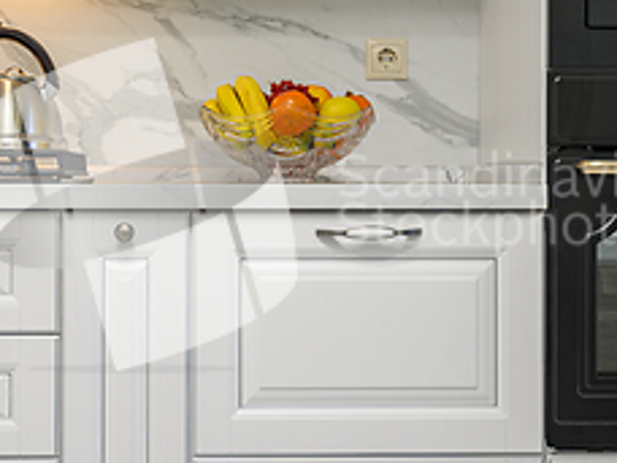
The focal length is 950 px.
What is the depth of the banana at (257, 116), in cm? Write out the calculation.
Edge pixels: (241, 75), (269, 147)
Actual size: about 14.0 cm
Apparent size = sqrt((269 - 241)^2 + (147 - 75)^2) = 77 px
Depth = focal length * actual size / apparent size = 950 * 14.0 / 77 = 172.7 cm
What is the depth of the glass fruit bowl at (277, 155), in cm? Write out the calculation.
Edge pixels: (199, 116), (375, 117)
Actual size: about 31.4 cm
Apparent size = sqrt((375 - 199)^2 + (117 - 116)^2) = 176 px
Depth = focal length * actual size / apparent size = 950 * 31.4 / 176 = 169.5 cm
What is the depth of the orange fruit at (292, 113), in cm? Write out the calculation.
Edge pixels: (292, 89), (292, 137)
Actual size: about 8.4 cm
Apparent size = 137 - 89 = 48 px
Depth = focal length * actual size / apparent size = 950 * 8.4 / 48 = 166.2 cm
